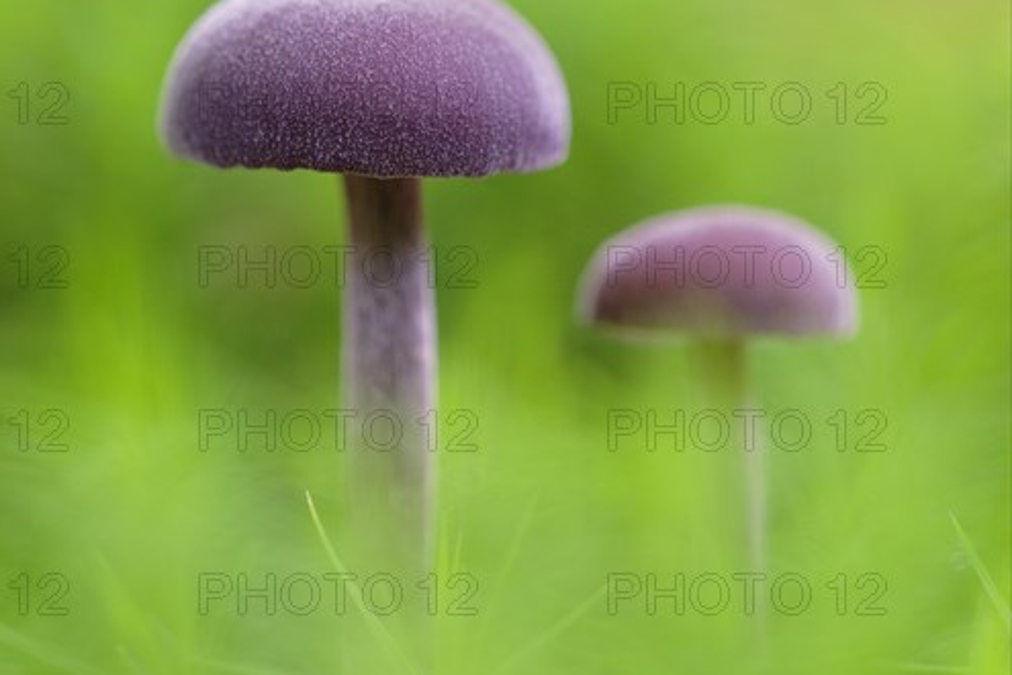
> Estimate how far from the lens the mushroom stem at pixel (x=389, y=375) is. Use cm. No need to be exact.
15
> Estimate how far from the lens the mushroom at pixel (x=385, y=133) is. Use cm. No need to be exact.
13
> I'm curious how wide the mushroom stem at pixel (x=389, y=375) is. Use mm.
7
